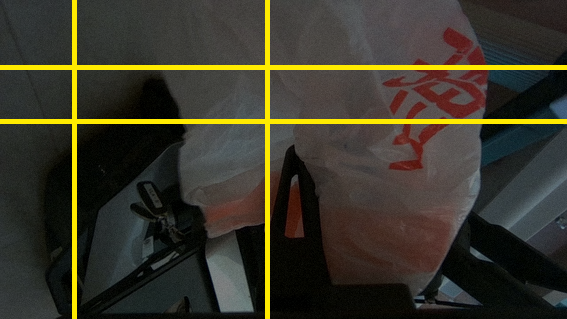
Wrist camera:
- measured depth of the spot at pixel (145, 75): 0.610 metres
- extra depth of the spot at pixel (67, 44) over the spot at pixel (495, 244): 0.154 metres
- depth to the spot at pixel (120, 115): 0.616 metres
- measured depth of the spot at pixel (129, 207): 0.457 metres
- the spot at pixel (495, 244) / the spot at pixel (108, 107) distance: 0.692 metres
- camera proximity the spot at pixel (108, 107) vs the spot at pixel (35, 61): the spot at pixel (35, 61)
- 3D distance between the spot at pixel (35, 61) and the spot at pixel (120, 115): 0.170 metres
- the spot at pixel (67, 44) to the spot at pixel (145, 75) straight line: 0.143 metres
